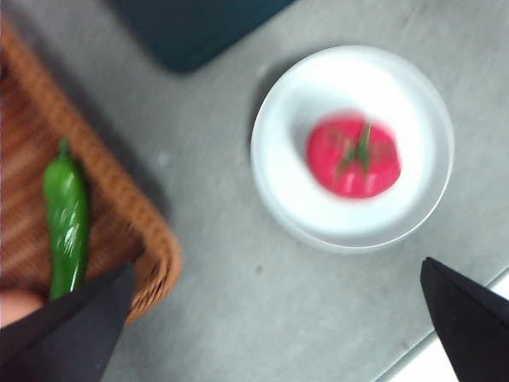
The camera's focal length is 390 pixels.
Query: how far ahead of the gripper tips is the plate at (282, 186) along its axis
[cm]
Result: about 24cm
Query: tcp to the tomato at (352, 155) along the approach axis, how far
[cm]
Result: about 20cm
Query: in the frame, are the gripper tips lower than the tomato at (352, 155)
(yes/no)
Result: yes
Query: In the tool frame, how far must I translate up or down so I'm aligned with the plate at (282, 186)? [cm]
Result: down: 7cm
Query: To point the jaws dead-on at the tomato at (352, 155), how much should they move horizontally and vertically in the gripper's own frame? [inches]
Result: right: 2in, down: 1in
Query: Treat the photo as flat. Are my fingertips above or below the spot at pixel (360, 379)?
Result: above
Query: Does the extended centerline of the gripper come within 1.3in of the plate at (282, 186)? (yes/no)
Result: no
